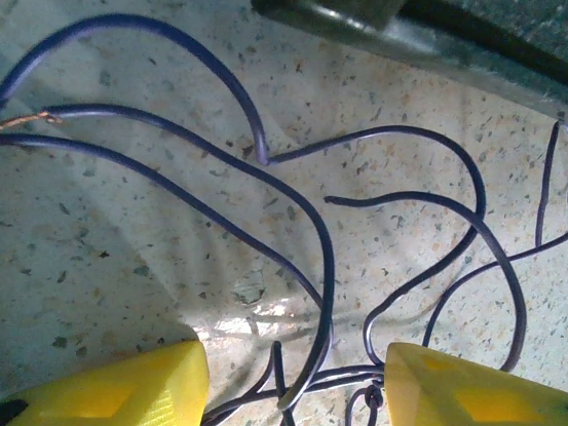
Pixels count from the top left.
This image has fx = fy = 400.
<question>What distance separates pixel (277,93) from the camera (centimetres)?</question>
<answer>Approx. 8.3 centimetres</answer>
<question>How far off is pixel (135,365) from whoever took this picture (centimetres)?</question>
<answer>Approx. 7.6 centimetres</answer>
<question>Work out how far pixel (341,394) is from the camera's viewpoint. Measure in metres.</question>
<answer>Approx. 0.122 metres</answer>
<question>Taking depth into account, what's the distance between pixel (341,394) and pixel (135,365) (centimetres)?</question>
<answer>Approx. 7.1 centimetres</answer>
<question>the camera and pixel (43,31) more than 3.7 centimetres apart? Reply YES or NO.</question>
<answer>YES</answer>
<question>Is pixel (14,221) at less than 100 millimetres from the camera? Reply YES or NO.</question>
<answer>YES</answer>
